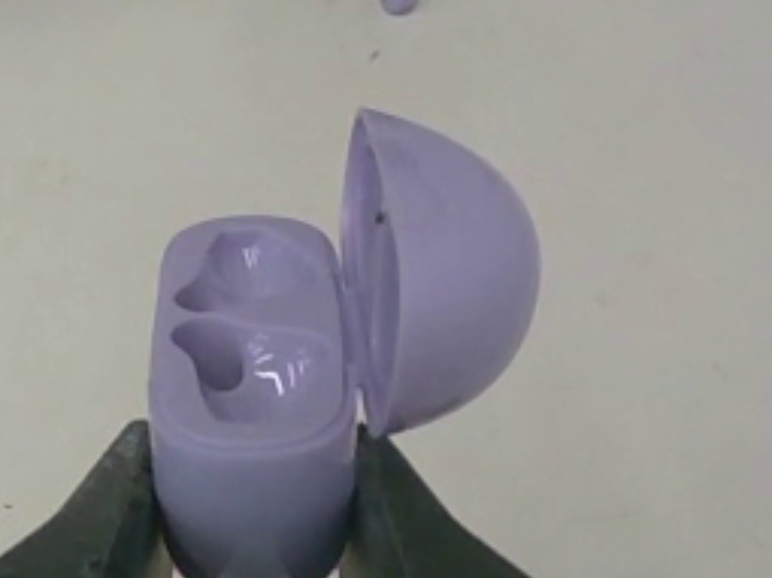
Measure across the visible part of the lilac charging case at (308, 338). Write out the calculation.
Physical size ≈ 4.8 cm
Edges: (164, 507), (471, 151)
Size in the image = √((471 − 164)² + (507 − 151)²) = 470 px
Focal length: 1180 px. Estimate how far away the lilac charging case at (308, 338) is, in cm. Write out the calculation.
Depth = focal length × physical size / size in the image = 1180 × 4.8 / 470 = 12.1 cm
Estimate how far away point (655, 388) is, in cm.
36.6
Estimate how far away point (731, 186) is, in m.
0.415
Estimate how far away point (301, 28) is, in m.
0.463
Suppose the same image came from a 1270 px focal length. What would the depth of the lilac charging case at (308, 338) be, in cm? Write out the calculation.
Depth = focal length × physical size / size in the image = 1270 × 4.8 / 470 = 13.0 cm
